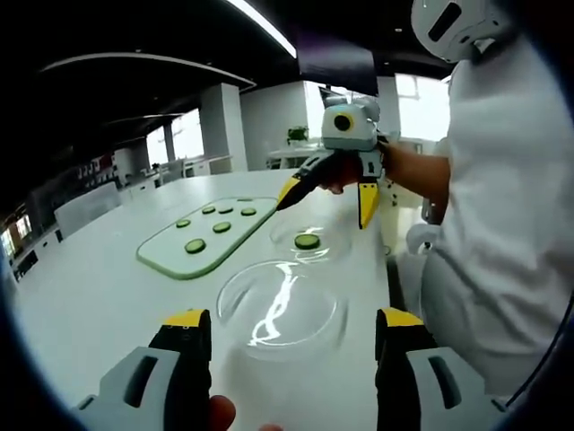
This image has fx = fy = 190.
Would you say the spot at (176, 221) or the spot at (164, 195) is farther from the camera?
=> The spot at (164, 195).
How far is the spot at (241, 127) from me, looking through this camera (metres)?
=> Roughly 4.32 m.
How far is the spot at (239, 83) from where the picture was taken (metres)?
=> Roughly 3.81 m.
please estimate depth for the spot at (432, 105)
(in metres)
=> Roughly 2.95 m.
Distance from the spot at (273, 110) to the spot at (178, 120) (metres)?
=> Roughly 3.24 m.
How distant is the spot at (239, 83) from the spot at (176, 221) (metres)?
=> Roughly 4.99 m.
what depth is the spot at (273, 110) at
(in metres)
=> Roughly 4.37 m.
